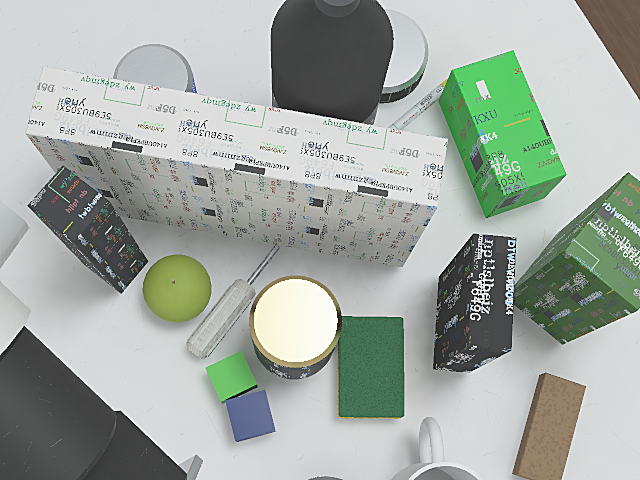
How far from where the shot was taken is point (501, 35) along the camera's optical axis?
947 millimetres

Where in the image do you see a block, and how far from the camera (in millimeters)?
(250, 416), 819 millimeters

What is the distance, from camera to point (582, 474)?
0.853 m

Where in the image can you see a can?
[295,326]

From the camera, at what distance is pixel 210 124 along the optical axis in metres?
0.695

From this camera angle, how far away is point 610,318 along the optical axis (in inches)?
29.16

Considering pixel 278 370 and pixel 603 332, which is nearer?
pixel 278 370

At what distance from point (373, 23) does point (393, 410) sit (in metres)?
0.345

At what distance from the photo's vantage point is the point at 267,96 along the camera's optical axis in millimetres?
924

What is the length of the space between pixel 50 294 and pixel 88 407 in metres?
0.455

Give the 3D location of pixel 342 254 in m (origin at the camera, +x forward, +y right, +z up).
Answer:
(0.882, 0.021, -0.013)

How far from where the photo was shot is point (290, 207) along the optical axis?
756 mm

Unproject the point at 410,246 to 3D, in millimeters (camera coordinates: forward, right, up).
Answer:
(809, 76, -5)

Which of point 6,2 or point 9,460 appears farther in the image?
point 6,2

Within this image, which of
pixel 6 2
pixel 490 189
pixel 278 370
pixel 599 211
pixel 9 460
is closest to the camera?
pixel 9 460

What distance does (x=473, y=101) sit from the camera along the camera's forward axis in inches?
33.39

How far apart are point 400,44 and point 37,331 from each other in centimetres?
42.3

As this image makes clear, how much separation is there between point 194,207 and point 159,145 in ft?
0.416

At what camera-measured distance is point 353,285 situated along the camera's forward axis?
884 millimetres
